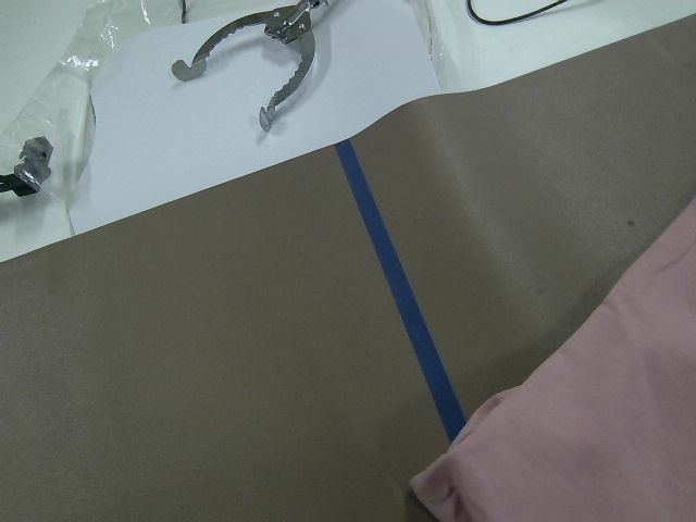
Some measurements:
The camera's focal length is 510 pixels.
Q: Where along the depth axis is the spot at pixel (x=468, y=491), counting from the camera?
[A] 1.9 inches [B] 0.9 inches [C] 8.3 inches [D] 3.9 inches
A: [C] 8.3 inches
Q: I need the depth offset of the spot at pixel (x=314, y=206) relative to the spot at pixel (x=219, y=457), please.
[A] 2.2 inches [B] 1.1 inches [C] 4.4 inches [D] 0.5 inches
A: [A] 2.2 inches
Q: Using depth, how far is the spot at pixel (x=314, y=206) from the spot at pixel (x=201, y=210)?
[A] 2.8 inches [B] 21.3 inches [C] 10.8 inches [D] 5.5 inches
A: [A] 2.8 inches
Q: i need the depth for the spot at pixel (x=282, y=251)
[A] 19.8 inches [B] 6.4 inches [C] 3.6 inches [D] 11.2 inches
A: [D] 11.2 inches
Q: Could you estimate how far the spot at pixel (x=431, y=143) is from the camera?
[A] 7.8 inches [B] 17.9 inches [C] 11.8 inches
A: [C] 11.8 inches
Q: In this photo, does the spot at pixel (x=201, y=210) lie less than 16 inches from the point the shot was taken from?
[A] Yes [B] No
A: [A] Yes
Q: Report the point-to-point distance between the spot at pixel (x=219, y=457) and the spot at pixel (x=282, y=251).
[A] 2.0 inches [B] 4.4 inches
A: [B] 4.4 inches
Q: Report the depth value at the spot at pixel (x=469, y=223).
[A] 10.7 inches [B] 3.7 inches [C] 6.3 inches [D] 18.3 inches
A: [A] 10.7 inches
